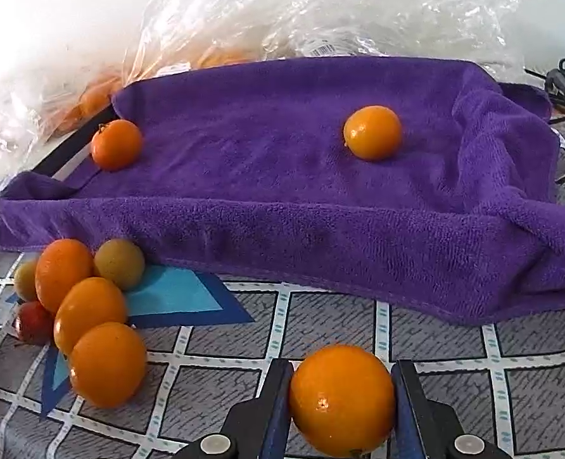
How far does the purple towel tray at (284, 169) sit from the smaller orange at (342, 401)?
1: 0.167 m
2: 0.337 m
1: 0.167 m
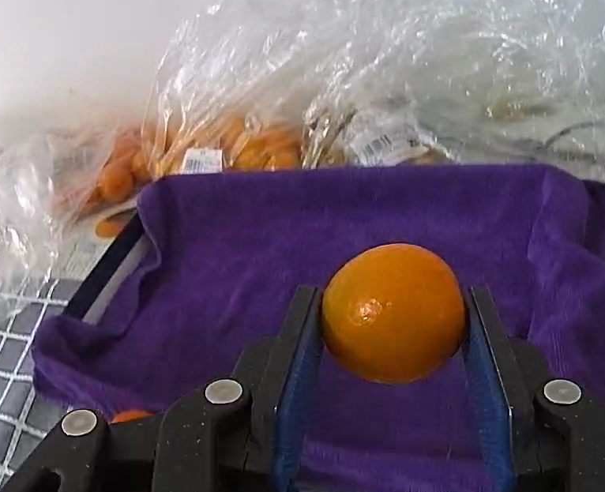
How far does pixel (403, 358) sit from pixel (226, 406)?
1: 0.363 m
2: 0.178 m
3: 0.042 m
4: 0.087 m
3: 0.042 m
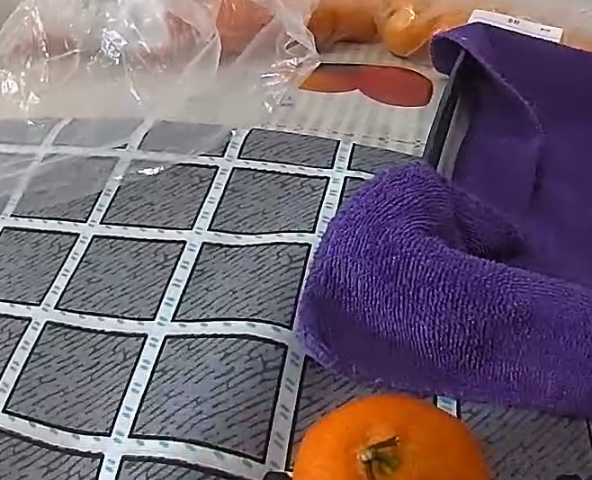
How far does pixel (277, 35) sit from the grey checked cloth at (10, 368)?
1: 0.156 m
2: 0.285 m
1: 0.156 m
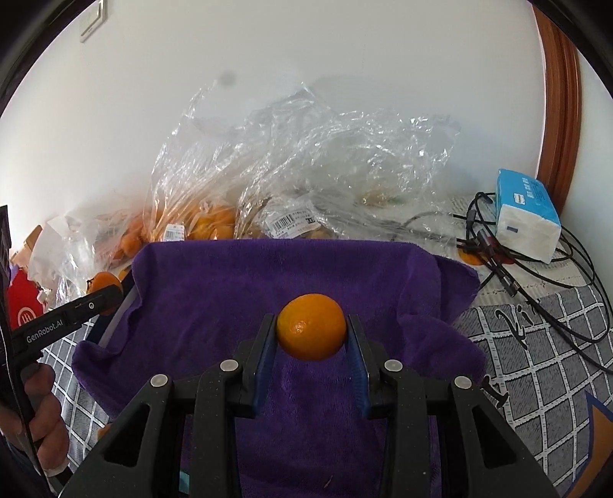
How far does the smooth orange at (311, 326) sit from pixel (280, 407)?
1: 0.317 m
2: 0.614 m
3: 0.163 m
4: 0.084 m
4: 0.084 m
